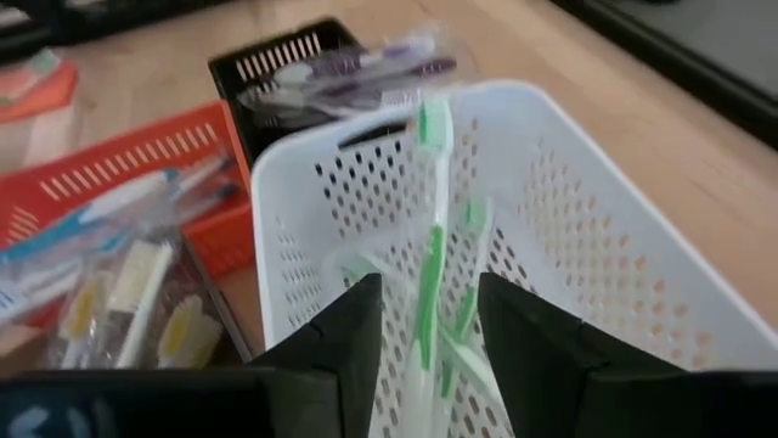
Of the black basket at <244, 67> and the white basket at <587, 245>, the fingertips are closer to the white basket.
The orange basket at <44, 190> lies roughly 0.29m from the fingertips.
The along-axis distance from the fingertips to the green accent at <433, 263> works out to 0.06m.
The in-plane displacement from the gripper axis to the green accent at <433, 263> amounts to 0.01m right and 0.02m down.
